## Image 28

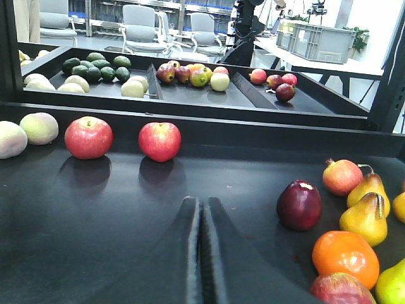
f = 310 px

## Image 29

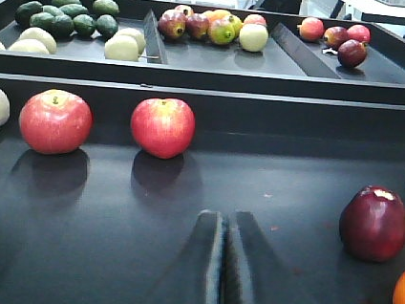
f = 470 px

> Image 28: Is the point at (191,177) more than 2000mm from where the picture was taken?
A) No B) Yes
A
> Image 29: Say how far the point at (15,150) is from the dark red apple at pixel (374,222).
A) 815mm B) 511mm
B
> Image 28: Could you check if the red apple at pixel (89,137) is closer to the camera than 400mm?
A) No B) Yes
A
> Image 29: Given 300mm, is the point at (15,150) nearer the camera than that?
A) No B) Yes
A
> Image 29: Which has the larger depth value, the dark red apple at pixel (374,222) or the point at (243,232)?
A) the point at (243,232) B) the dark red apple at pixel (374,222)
B
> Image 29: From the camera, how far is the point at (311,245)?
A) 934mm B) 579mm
B
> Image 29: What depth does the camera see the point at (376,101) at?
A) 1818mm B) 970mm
B
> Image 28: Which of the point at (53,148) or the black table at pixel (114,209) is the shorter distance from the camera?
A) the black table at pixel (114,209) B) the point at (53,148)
A
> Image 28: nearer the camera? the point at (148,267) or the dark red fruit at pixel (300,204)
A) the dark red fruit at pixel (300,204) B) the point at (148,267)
B
